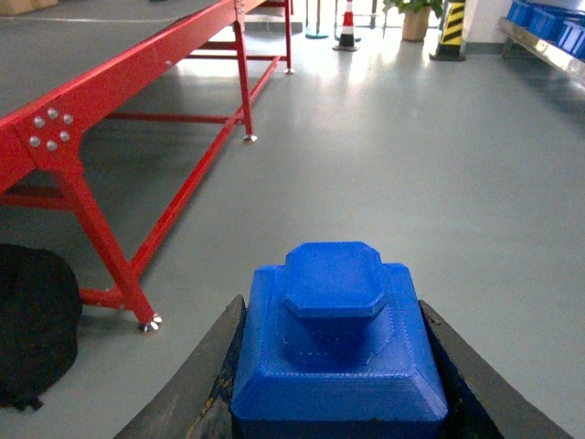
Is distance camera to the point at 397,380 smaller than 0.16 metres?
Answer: yes
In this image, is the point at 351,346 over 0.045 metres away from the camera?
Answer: yes
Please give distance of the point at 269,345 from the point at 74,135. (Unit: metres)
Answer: approx 0.919 metres
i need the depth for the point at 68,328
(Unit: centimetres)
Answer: Roughly 109.8 centimetres from the viewpoint.
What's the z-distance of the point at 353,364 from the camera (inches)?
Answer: I'd estimate 2.8 inches.
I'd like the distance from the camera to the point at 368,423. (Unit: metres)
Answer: Roughly 0.069 metres from the viewpoint.
